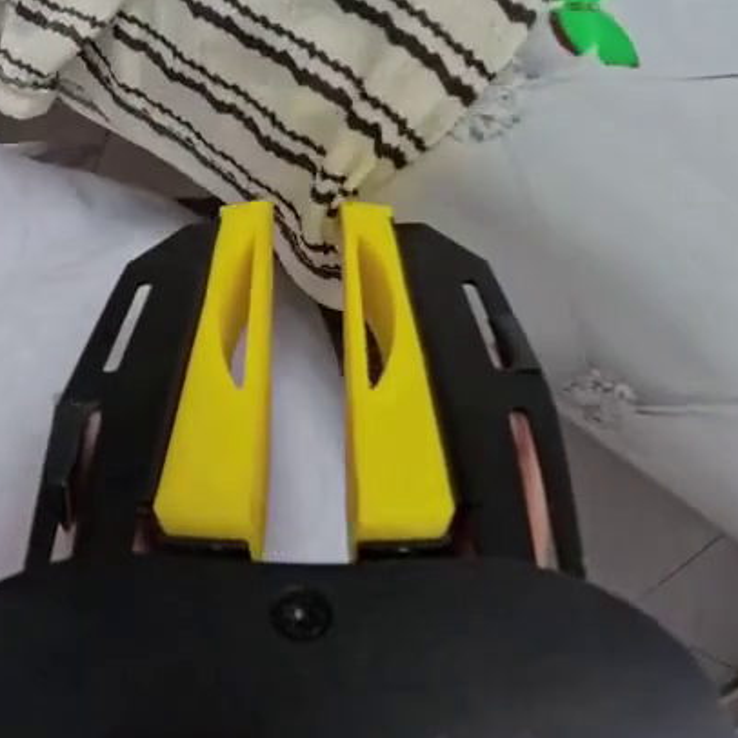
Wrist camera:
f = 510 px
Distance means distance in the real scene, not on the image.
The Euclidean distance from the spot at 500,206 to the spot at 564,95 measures 3 cm.
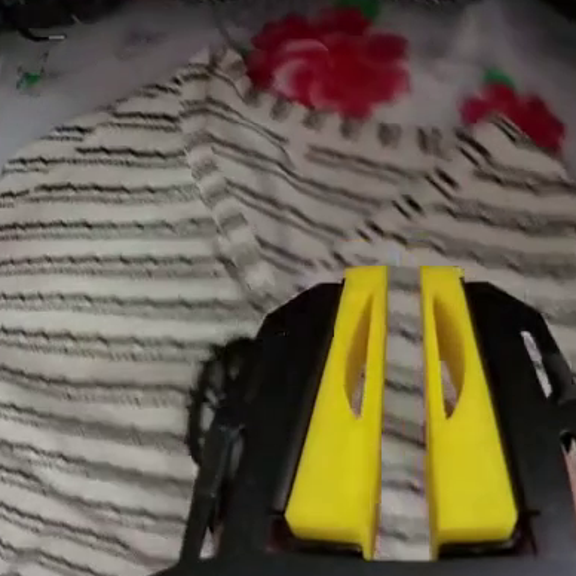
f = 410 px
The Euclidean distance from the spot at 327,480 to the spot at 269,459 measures 1 cm.
